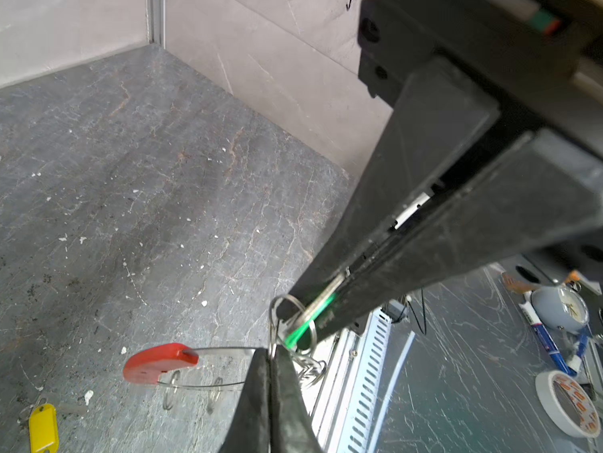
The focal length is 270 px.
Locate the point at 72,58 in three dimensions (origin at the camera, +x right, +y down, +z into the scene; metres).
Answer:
(-0.528, -0.361, 0.543)

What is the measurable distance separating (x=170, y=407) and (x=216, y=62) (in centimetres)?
76.5

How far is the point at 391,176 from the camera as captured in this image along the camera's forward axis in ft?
0.23

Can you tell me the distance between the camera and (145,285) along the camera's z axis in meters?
0.38

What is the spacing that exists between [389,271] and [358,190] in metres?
0.02

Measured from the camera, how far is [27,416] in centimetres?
26.4

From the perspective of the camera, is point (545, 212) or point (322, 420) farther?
point (322, 420)

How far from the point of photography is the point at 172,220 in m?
0.44

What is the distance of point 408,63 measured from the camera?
0.07m

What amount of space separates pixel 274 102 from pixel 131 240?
52.0 cm

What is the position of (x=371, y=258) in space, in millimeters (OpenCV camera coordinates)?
(18, 8, 76)

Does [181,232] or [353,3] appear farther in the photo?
[353,3]

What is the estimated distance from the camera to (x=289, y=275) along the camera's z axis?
48.0 centimetres

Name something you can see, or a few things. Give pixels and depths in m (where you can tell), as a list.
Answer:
- yellow key (44, 433): 0.262 m
- tape roll (569, 403): 0.544 m
- keyring (160, 364)

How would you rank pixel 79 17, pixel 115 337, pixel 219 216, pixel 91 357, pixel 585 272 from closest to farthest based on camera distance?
pixel 585 272 → pixel 91 357 → pixel 115 337 → pixel 219 216 → pixel 79 17

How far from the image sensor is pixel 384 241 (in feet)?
0.24

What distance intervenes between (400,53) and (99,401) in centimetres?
41.2

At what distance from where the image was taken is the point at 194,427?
32.1cm
